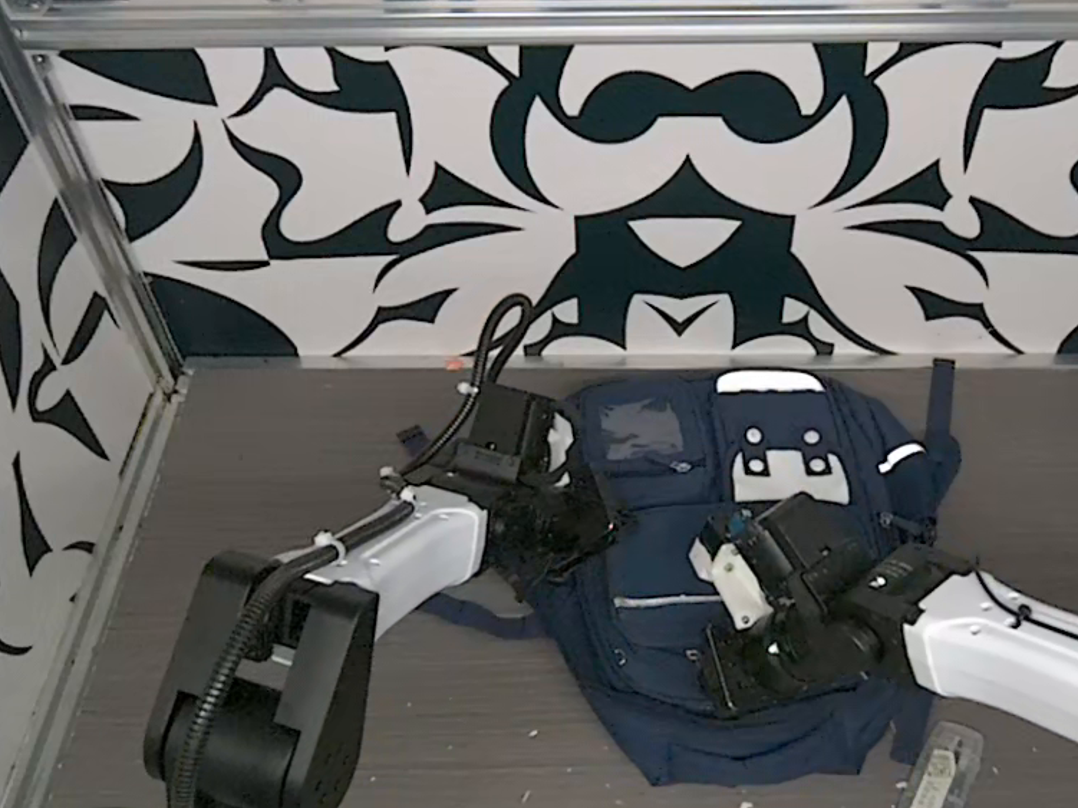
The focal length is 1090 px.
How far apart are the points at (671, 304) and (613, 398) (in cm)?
17.4
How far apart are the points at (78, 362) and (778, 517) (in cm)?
77.7
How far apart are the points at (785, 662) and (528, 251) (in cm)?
59.2
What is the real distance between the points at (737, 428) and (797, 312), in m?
0.236
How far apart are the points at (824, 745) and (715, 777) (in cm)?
9.4
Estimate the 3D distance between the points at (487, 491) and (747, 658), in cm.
22.5
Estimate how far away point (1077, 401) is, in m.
1.251
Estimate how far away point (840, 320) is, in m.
1.258
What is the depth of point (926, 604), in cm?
63.2
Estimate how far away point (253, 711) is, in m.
0.548
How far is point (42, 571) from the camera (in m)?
1.024
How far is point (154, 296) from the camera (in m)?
1.211
